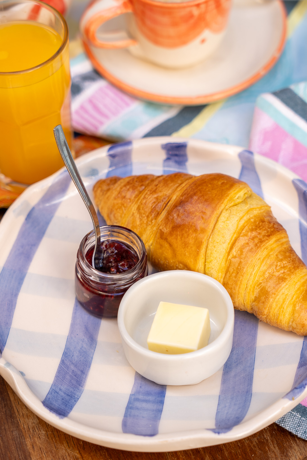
Would the glass jam jar located at (103, 283) go between two walls 2.4 in apart?
yep
Would the small ramekin go between two walls 3.6 in apart?
yep
Would the pat of butter go between two walls 0.7 in apart?
nope
Distance of the pat of butter from the lens? A rough figure will do. Reply in plain English.
Close to 15 in.
